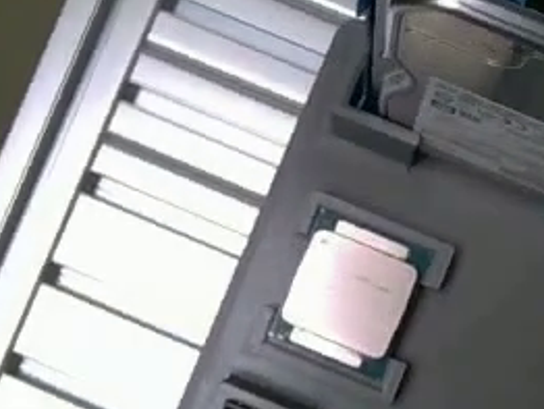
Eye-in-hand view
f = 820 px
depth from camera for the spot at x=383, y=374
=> Approximately 29.9 cm.
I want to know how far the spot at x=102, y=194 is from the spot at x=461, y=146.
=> Approximately 15.0 cm.
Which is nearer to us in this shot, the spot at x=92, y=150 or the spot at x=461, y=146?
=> The spot at x=461, y=146.
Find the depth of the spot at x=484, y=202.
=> Approximately 31.3 cm.
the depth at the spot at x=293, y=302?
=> Approximately 30.2 cm.
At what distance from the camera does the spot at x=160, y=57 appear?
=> Approximately 34.6 cm.
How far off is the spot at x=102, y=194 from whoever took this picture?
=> Approximately 34.3 cm.
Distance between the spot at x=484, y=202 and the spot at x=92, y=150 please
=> Approximately 15.9 cm.
